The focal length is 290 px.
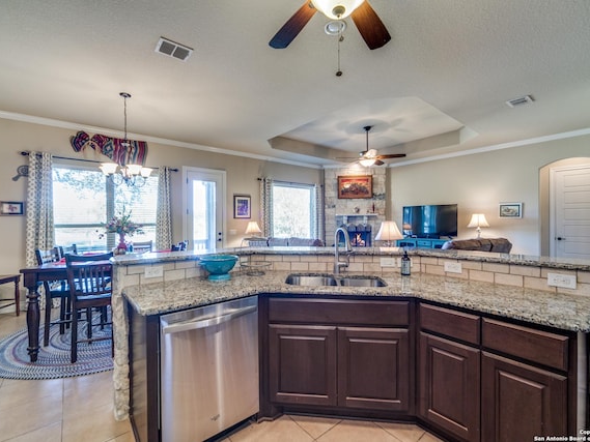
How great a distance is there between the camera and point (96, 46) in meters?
2.45

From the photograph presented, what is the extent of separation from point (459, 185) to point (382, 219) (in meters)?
1.92

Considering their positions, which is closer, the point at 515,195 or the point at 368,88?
the point at 368,88

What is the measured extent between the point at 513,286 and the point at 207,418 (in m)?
2.04

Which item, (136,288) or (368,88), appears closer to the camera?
(136,288)

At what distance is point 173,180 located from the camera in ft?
17.6

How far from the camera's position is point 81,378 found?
94.8 inches

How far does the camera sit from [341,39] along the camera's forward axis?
2380mm

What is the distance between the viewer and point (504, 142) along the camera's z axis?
568 cm

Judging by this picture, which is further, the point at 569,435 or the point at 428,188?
the point at 428,188

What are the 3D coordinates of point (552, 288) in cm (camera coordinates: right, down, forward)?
(151, 40, 170)

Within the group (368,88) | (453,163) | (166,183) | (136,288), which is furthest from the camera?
(453,163)

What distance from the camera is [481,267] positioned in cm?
200

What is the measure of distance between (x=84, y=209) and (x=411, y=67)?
4.99m

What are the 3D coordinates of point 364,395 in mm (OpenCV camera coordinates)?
(441, 1117, 1829)

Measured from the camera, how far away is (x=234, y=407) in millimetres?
1751

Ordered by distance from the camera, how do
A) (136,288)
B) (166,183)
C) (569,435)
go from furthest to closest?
(166,183)
(136,288)
(569,435)

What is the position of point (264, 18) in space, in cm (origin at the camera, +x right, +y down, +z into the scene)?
(-23, -155, 218)

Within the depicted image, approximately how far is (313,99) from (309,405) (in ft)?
10.7

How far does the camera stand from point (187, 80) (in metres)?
3.10

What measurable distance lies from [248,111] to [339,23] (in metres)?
2.16

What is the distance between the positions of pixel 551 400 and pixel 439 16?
252 centimetres

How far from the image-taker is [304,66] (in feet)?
9.37
